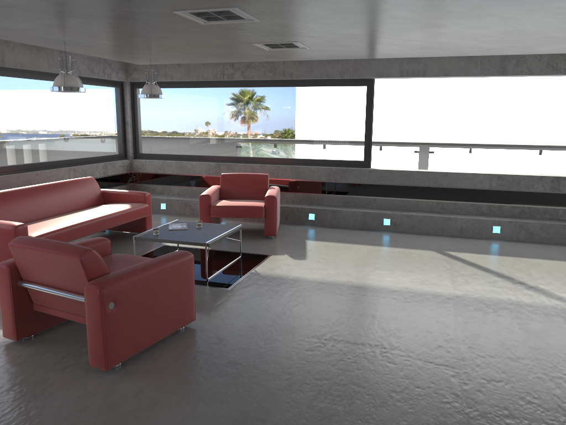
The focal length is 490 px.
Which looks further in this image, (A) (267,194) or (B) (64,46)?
(A) (267,194)

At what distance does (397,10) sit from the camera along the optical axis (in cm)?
388

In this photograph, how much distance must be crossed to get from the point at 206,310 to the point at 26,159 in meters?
4.56

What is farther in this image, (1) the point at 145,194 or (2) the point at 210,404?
(1) the point at 145,194

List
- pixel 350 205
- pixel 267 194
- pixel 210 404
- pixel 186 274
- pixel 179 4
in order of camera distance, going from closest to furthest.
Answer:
1. pixel 210 404
2. pixel 179 4
3. pixel 186 274
4. pixel 267 194
5. pixel 350 205

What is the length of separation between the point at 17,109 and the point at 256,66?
152 inches

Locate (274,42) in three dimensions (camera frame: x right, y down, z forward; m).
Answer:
(-0.10, -1.93, 5.59)

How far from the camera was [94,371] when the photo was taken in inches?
139

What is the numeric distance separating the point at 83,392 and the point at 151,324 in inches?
27.3

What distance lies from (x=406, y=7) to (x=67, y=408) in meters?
3.69

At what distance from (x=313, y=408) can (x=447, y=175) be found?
576 centimetres

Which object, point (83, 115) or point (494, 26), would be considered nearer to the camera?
point (494, 26)

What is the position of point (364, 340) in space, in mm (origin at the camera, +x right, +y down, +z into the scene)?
(673, 1056, 4045)

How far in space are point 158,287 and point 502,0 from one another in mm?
3313

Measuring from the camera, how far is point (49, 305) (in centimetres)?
387

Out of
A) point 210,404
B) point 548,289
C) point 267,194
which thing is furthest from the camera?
point 267,194

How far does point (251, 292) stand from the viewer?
514 cm

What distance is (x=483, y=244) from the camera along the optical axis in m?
7.23

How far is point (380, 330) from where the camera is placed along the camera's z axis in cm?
424

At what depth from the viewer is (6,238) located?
5168 mm

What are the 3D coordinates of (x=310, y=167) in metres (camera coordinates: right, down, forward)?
(0.49, -0.78, 8.62)

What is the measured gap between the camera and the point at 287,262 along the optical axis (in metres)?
6.24

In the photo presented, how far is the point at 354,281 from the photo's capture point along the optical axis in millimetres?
5522
